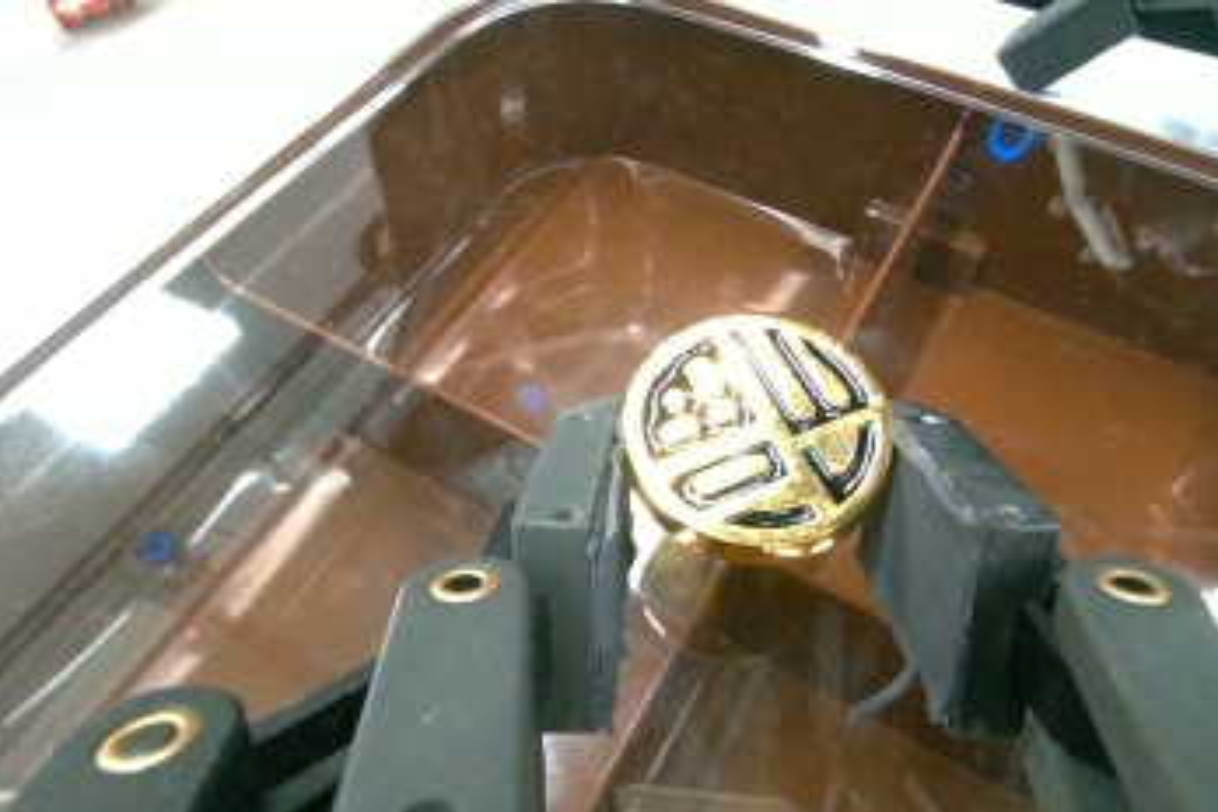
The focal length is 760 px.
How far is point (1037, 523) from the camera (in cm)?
7.3
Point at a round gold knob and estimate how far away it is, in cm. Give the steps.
Pixel: (757, 411)
Edge pixels: (628, 452), (885, 423)
Apparent span = sqrt((885 - 628)^2 + (452 - 423)^2) = 259 px
Real span ≈ 3.2 cm
Depth = focal length * real span / apparent span = 760 * 3.2 / 259 = 9.4 cm
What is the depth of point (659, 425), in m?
0.096
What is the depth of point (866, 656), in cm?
17.0
